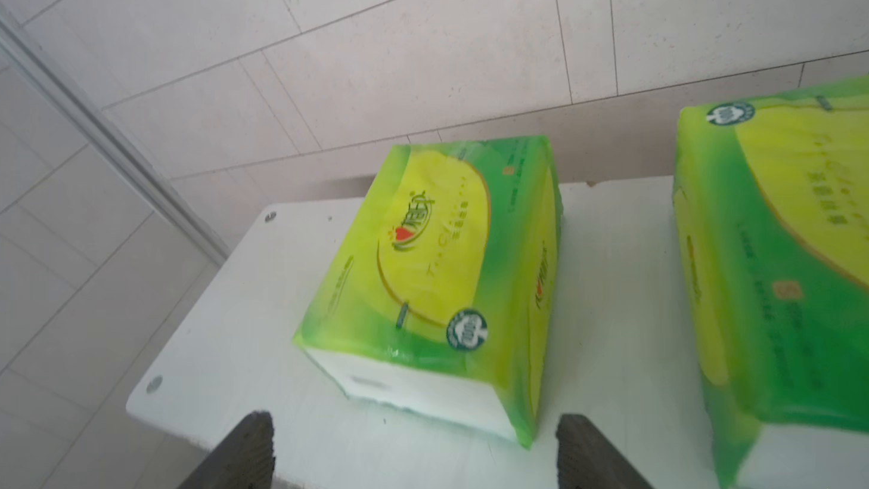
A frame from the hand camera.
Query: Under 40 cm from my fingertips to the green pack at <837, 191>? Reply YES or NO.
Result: YES.
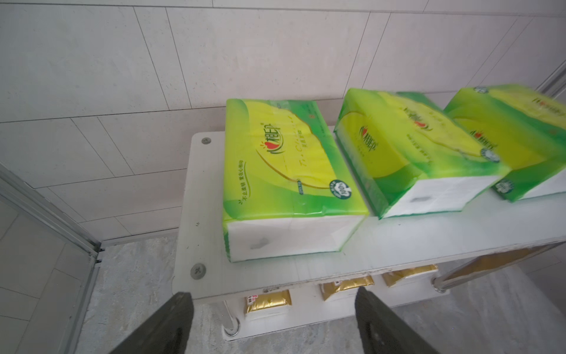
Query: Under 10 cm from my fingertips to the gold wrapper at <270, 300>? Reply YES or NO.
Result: NO.
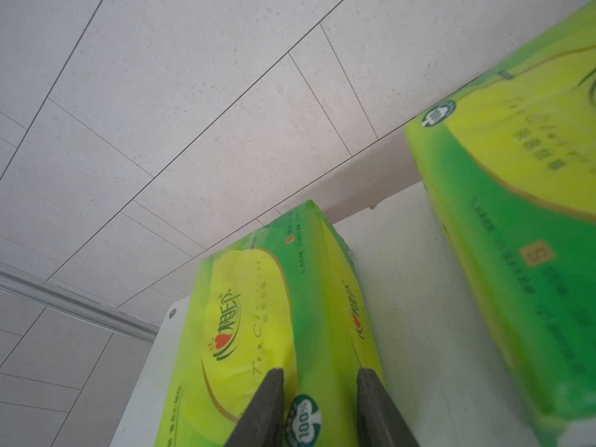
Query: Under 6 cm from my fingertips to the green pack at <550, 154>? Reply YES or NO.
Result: NO.
